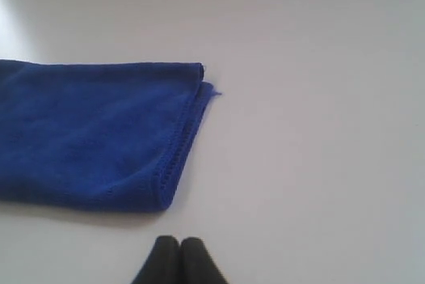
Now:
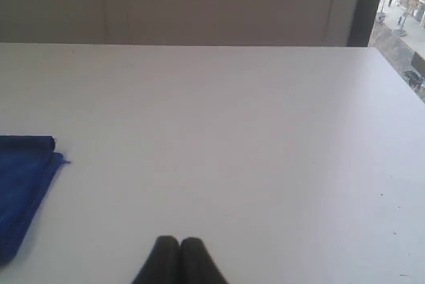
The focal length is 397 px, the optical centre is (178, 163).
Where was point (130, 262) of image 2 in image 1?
[302, 224]
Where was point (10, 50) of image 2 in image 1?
out of view
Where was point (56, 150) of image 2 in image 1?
[205, 80]
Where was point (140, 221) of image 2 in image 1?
[311, 171]
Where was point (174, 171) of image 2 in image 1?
[354, 107]
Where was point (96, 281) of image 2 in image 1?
[262, 242]
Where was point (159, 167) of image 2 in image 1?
[332, 101]
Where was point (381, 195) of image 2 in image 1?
out of view
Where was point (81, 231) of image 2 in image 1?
[239, 178]
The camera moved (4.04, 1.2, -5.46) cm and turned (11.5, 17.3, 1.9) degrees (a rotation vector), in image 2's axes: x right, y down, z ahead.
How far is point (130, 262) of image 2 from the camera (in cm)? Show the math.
In image 1: (302, 224)
Lens distortion: small
Corrected for the turn = (302, 224) rotated by (-11.5, -17.3, -1.9) degrees = (184, 303)
Parallax in x = 184 − 130 = 54 px
Pixels from centre = 184 − 178 = 6 px
Depth = (focal length × move right − pixels from centre × move ahead) / parallax = (397 × 4.04 − 6 × (-5.46)) / 54 = (1603.88 − (-32.76)) / 54 = 1636.64 / 54 = 30.3 cm
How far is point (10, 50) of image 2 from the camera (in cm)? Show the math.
In image 1: out of view, so can't triangulate
Depth by eye ≈ 67.3 cm
